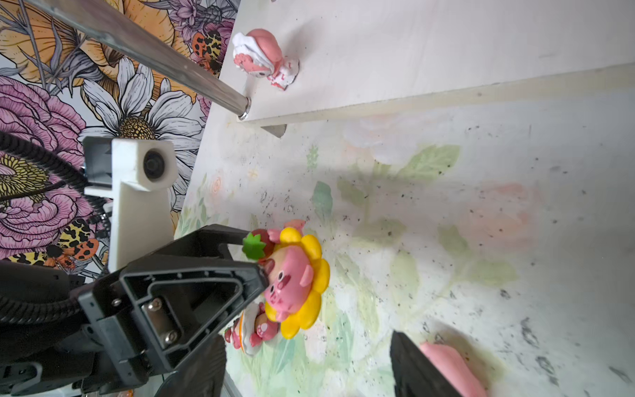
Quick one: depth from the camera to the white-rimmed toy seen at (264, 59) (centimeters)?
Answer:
Somewhere near 22.4 centimeters.
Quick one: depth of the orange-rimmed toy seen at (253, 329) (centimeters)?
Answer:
Somewhere near 25.8 centimeters.
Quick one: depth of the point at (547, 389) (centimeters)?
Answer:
Somewhere near 13.2 centimeters.
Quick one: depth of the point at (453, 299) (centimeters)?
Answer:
Somewhere near 17.1 centimeters.
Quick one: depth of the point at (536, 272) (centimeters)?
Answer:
Somewhere near 14.7 centimeters.
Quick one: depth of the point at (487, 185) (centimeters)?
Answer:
Somewhere near 17.5 centimeters.
